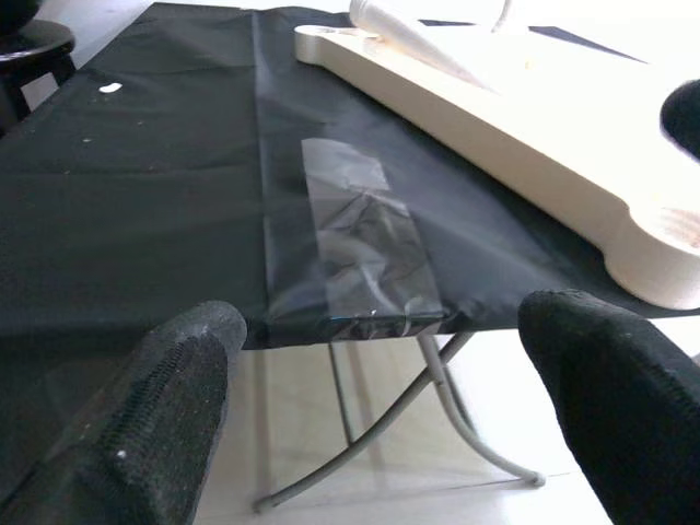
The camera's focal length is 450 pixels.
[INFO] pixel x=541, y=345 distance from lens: 0.092 m.
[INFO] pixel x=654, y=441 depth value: 0.062 m.
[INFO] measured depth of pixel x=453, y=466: 0.856 m.
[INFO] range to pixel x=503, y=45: 0.576 m.
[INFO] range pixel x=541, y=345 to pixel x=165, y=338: 0.074 m.
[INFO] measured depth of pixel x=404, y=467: 0.846 m.
